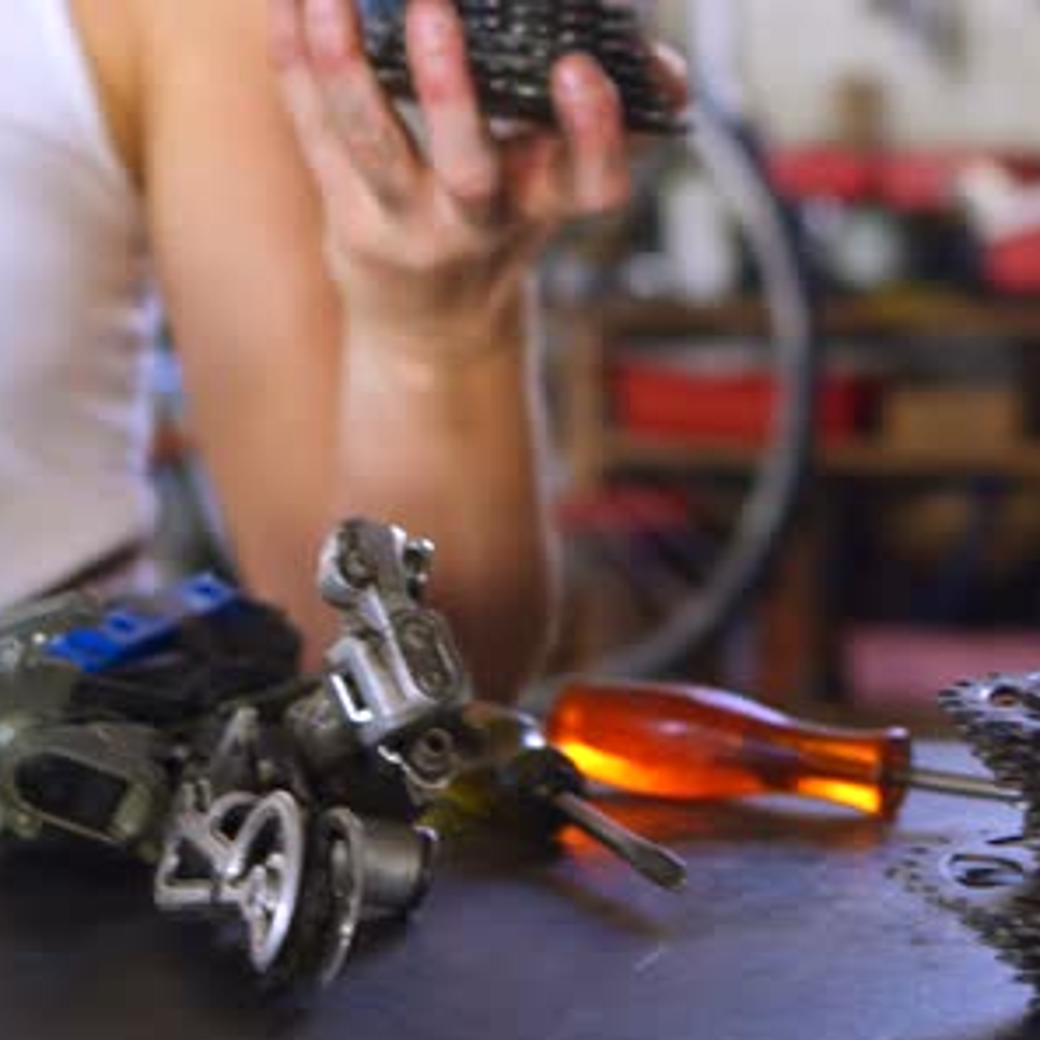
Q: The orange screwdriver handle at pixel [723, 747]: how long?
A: 0.10m
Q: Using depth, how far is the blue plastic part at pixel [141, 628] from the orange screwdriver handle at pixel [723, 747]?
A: 0.17m
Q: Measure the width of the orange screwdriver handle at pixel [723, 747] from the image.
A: 0.03m
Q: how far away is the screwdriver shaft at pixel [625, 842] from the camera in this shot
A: 1.27m
